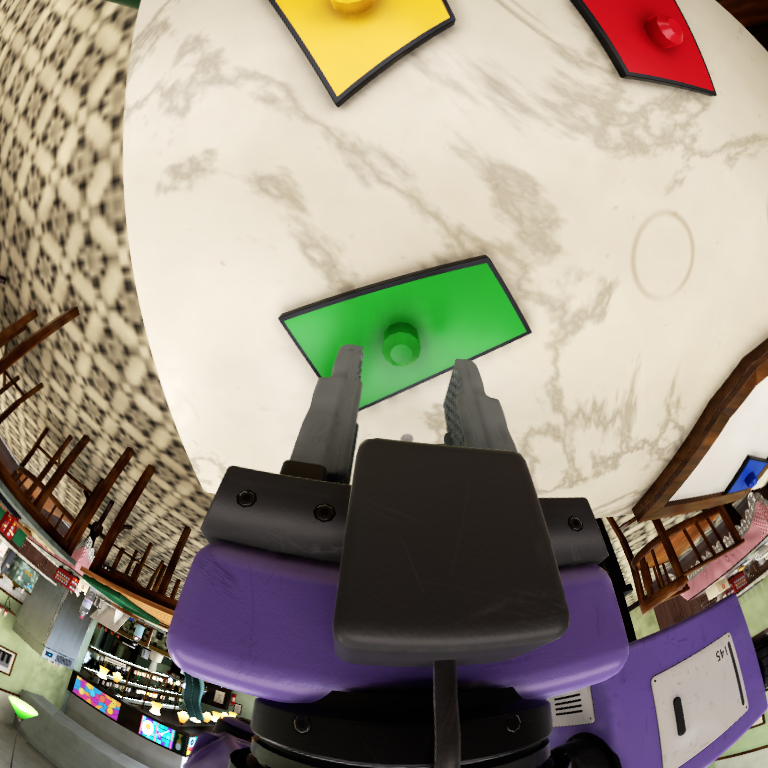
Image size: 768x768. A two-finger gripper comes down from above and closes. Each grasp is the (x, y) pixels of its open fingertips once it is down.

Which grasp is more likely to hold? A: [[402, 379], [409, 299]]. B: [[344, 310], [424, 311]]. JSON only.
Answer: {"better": "A", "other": "slips"}

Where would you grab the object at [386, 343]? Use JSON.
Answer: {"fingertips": [[363, 340], [438, 342]]}

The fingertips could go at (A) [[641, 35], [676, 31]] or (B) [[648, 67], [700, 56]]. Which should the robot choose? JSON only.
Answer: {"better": "A", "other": "misses"}

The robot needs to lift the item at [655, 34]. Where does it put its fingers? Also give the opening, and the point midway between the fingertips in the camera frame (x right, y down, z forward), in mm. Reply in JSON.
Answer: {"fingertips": [[630, 29], [687, 41]], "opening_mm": 53, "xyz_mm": [162, -204, 58]}

